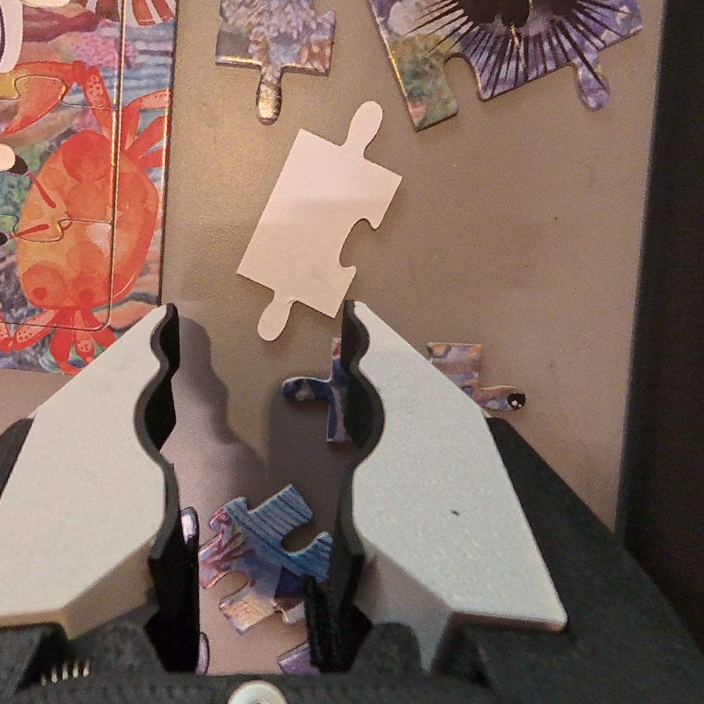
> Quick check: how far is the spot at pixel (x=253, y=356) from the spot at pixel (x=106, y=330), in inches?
~1.9 inches
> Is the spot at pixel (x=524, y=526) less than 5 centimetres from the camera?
No
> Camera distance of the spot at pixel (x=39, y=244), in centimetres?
~14.8 centimetres
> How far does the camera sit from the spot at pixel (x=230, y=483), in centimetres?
~16.7 centimetres
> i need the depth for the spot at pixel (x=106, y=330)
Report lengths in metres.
~0.154 metres
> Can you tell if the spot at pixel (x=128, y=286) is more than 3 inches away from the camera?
Yes
